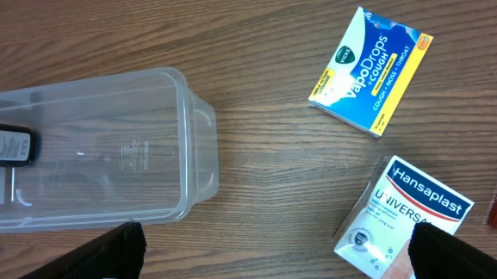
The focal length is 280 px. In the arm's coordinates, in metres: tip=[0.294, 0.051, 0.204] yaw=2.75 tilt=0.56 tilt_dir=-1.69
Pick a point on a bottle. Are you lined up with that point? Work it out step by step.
Bottle: at (18, 137)
Spot straight below the gripper: (306, 189)
Offset right in the picture ≈ -0.364 m
Offset up in the picture ≈ 0.058 m
Picture right, in the arm's axes = (cos(yaw), sin(yaw)) = (cos(2.75), sin(2.75)) = (-0.924, 0.382)
Picture up, in the arm's axes = (-sin(yaw), cos(yaw)) = (-0.382, -0.924)
Move = offset right × picture right + offset up × picture up = -0.364 × (-0.924, 0.382) + 0.058 × (-0.382, -0.924) = (0.314, -0.193) m
Target = tip + move = (0.294, 0.051) + (0.314, -0.193) = (0.608, -0.142) m
Distance to move = √(0.314² + (-0.193)²) = 0.369 m
Lined up (within 0.02 m)? 0.369 ≥ 0.02, so no
